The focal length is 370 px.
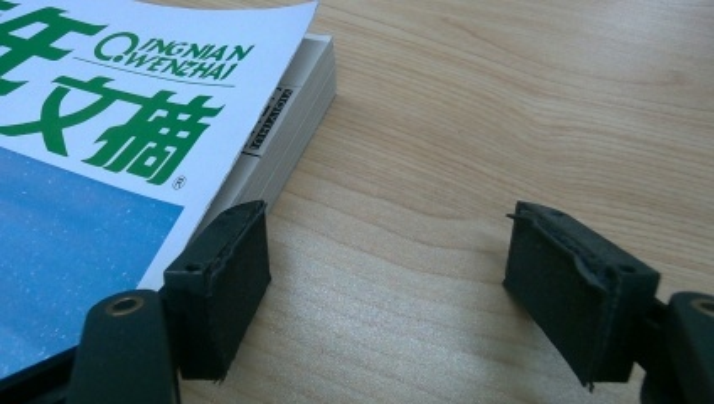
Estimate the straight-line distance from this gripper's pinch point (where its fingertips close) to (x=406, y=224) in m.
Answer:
0.007

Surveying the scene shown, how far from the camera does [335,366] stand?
94 millimetres

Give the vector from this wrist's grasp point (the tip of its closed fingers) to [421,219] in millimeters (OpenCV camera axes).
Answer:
(12, -1, 2)

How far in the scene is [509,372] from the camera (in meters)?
0.093

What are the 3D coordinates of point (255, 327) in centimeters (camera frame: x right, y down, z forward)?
(-2.7, 3.4, 9.9)

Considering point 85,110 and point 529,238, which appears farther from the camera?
point 85,110

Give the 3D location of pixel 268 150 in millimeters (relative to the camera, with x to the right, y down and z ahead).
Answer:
(-25, -14, 104)

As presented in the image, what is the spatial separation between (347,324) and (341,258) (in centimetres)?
1.9

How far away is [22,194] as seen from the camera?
9.7 centimetres

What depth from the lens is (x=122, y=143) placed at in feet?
0.336

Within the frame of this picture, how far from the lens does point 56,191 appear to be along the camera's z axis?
9.6 centimetres

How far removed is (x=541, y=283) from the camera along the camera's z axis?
78 mm

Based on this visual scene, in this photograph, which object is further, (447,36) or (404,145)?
(447,36)

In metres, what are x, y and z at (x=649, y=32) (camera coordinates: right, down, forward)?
(0.127, -0.073, 0.158)

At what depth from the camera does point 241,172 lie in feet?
0.322

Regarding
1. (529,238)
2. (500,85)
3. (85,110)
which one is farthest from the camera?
(500,85)

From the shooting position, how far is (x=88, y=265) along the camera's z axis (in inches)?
3.34

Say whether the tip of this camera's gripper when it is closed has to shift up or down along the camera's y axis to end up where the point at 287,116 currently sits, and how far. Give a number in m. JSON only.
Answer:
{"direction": "up", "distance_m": 0.032}

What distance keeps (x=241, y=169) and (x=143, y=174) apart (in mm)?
25

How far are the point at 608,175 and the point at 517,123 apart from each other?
34 millimetres

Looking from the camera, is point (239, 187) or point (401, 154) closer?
point (239, 187)

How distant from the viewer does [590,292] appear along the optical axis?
0.065m

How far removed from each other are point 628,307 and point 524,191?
0.063m

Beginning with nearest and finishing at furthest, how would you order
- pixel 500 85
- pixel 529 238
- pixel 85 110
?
pixel 529 238 → pixel 85 110 → pixel 500 85

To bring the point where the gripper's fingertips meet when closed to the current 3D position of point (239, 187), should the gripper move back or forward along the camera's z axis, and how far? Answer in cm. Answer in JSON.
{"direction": "back", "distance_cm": 1.7}

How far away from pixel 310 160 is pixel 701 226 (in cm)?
12.5

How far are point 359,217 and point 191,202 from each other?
49mm
